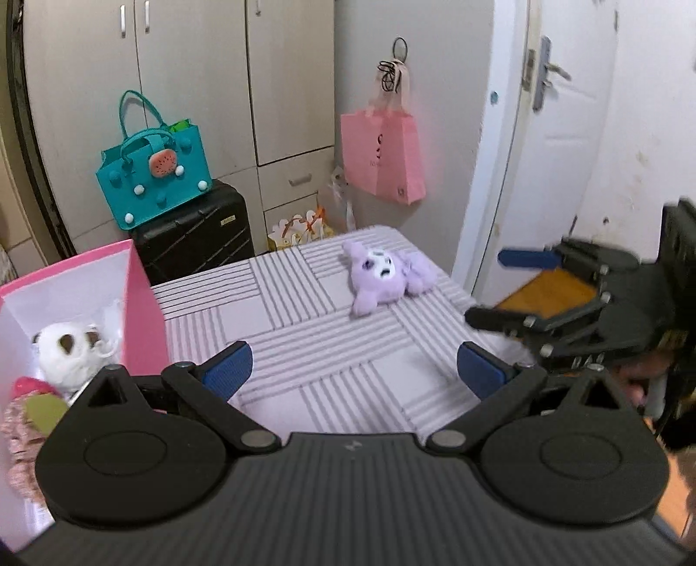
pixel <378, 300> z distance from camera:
347 millimetres
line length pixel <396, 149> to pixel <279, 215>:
580 millimetres
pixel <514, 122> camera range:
743 millimetres
